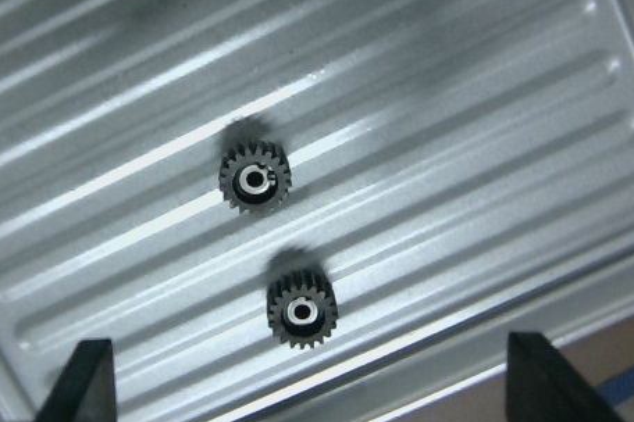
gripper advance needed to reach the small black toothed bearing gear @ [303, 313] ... 4.3 cm
